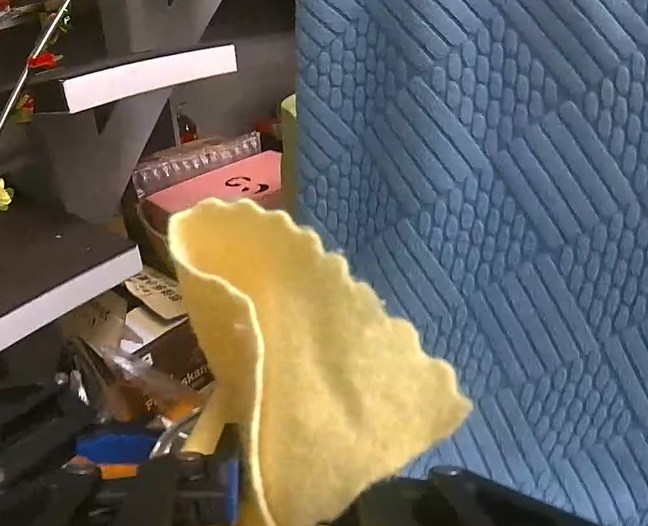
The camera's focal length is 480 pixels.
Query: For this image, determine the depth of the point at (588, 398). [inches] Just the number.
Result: 9.8
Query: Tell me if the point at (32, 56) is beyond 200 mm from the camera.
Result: Yes.
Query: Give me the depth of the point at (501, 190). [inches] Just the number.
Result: 10.3
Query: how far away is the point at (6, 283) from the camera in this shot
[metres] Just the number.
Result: 0.491
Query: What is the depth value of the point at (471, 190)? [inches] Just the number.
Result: 10.6
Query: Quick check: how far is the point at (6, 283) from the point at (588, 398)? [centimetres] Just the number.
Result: 59.1
